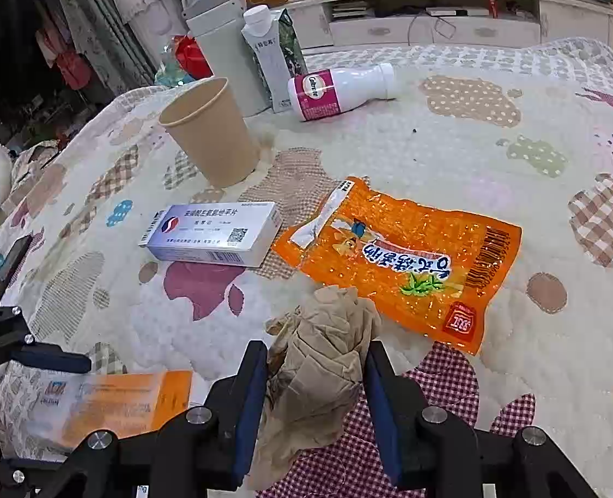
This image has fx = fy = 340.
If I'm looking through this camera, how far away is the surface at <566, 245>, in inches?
6.4 in

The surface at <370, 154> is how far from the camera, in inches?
10.5 in

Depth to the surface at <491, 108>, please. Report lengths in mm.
269 mm

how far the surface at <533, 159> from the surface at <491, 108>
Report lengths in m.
0.087 m

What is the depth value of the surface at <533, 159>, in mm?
213 mm

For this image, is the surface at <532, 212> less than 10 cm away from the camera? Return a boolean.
false

